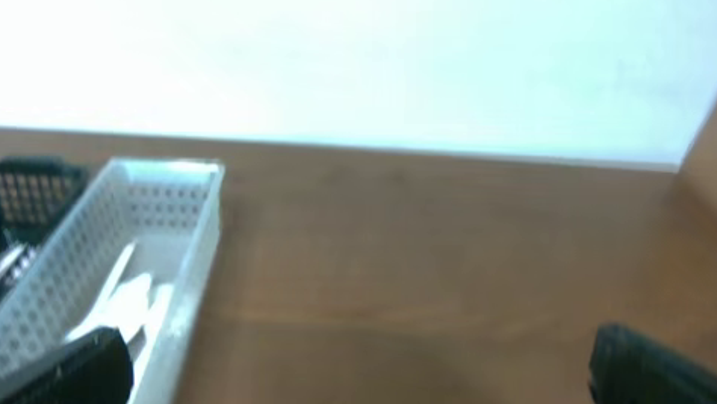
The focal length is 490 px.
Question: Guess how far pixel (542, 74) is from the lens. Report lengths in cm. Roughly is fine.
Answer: Roughly 69 cm from the viewpoint.

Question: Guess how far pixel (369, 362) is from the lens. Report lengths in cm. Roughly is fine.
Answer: Roughly 45 cm from the viewpoint.

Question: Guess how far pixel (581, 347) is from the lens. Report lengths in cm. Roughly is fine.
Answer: Roughly 49 cm from the viewpoint.

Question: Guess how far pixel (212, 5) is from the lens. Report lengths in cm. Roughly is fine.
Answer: Roughly 63 cm from the viewpoint.

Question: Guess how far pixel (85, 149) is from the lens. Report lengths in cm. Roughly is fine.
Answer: Roughly 69 cm from the viewpoint.

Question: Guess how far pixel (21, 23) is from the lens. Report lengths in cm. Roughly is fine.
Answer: Roughly 64 cm from the viewpoint.

